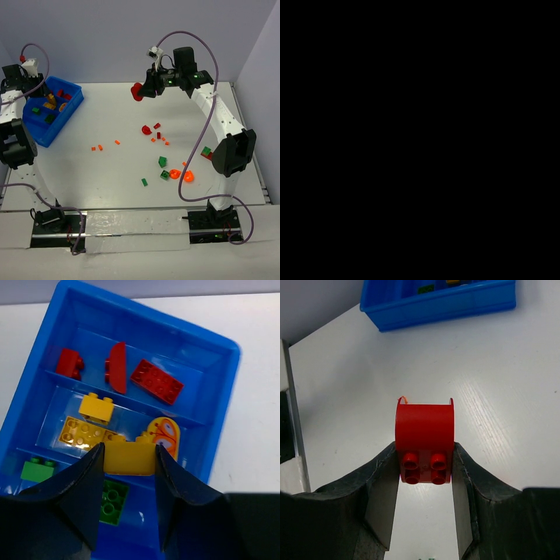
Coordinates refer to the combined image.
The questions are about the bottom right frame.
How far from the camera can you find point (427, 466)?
0.440ft

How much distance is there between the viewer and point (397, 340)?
0.571 m

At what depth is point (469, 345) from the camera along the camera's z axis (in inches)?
19.51

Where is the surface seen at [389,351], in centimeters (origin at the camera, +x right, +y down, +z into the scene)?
(-7.5, -16.7, 56.9)

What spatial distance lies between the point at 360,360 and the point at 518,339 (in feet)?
1.243

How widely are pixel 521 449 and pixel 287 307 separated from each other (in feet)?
2.333

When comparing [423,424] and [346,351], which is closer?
[423,424]

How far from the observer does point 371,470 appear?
0.316ft

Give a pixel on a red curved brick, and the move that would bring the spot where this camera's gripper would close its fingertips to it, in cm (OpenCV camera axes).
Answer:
(424, 440), offset (-0.1, -0.7, -2.6)

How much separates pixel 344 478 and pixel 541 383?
0.426 m

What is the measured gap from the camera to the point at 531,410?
0.409m

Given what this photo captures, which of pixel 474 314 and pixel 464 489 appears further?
pixel 474 314

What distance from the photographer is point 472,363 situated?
480mm

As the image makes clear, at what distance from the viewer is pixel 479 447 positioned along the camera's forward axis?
423mm

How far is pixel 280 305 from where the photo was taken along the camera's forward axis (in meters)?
0.649

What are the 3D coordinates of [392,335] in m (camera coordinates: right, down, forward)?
(-0.070, -0.213, 0.582)

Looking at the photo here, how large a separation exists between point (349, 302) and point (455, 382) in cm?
45.2
